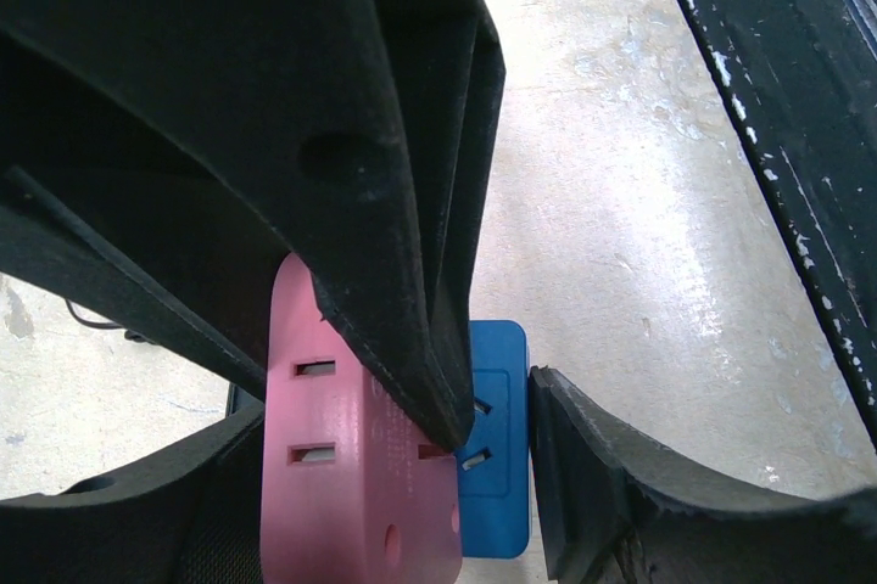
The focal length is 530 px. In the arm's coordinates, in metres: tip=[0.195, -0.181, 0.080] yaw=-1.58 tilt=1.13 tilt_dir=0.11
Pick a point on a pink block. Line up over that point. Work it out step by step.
Pink block: pixel (359, 489)
Spot straight below the gripper: (428, 382)
Offset right in the image ≈ 0.010 m (measured in the arm's xy plane; from this camera angle, the point appears left of the landing spot)
Offset up in the image ≈ -0.023 m
Image right, in the arm's axes = (cos(yaw), sin(yaw)) = (cos(-1.58), sin(-1.58)) = (-0.009, -1.000)
Image up, in the arm's axes = (-sin(yaw), cos(yaw)) = (1.000, -0.009)
Move = offset right * image right + offset up * image up = 0.010 * (-0.009, -1.000) + (-0.023) * (1.000, -0.009) = (-0.023, -0.010) m
Target = tip + move = (0.195, -0.181) + (-0.023, -0.010) = (0.172, -0.191) m
Distance to move = sqrt((-0.023)^2 + (-0.010)^2) = 0.025 m
Lined up before the move (within 0.02 m)? 0.025 >= 0.02, so no
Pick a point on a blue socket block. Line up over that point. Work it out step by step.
Blue socket block: pixel (492, 455)
Spot straight below the gripper: (428, 382)
Offset right in the image ≈ 0.020 m
Offset up in the image ≈ -0.020 m
Image right, in the arm's axes = (cos(yaw), sin(yaw)) = (cos(-1.58), sin(-1.58)) = (-0.009, -1.000)
Image up, in the arm's axes = (-sin(yaw), cos(yaw)) = (1.000, -0.009)
Move = offset right * image right + offset up * image up = 0.020 * (-0.009, -1.000) + (-0.020) * (1.000, -0.009) = (-0.020, -0.020) m
Target = tip + move = (0.195, -0.181) + (-0.020, -0.020) = (0.175, -0.201) m
Distance to move = sqrt((-0.020)^2 + (-0.020)^2) = 0.028 m
Lined up before the move (within 0.02 m)? 0.028 >= 0.02, so no
